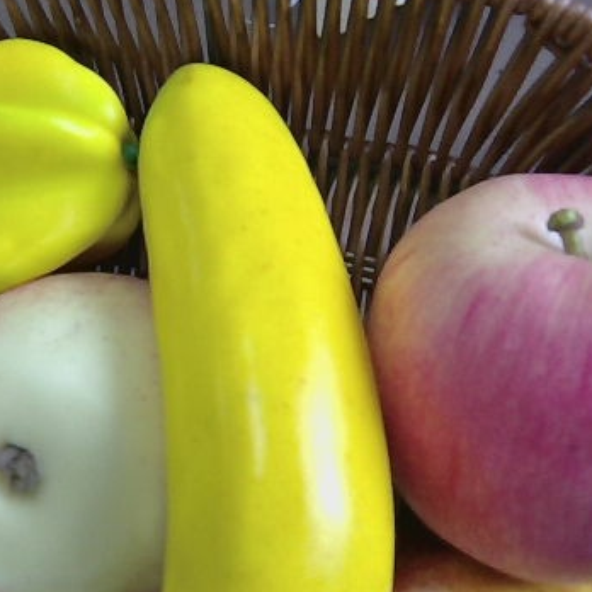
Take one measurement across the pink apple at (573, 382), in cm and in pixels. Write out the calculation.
True size: about 8.0 cm
Edge pixels: (573, 176), (573, 580)
Size in the image = 580 - 176 = 404 px
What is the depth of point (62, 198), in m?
0.184
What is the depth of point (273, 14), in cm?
20.0
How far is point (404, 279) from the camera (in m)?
0.153
